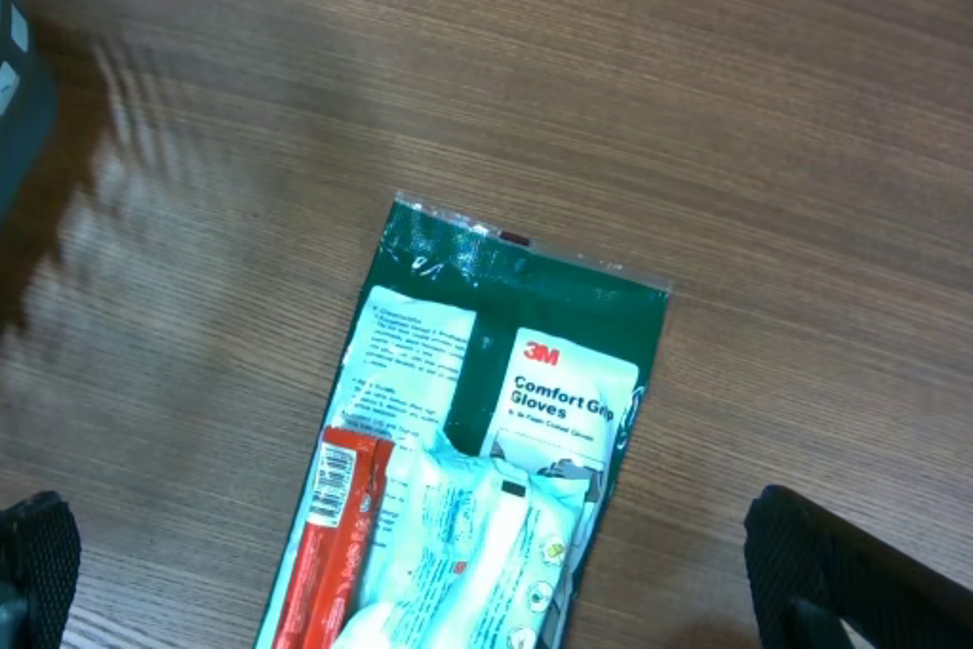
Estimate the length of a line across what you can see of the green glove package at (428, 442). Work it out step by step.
Actual size ≈ 13.6 cm
Endpoints: (327, 410), (608, 500)
Size in pixels = sqrt((608 - 327)^2 + (500 - 410)^2) = 295 px
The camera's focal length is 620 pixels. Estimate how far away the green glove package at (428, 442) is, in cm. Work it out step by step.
Depth = focal length * actual size / size in pixels = 620 * 13.6 / 295 = 28.6 cm
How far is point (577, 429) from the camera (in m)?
0.288
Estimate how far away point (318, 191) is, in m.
0.310
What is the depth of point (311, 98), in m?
0.319
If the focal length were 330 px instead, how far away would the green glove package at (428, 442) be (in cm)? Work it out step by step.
Depth = focal length * actual size / size in pixels = 330 * 13.6 / 295 = 15.2 cm
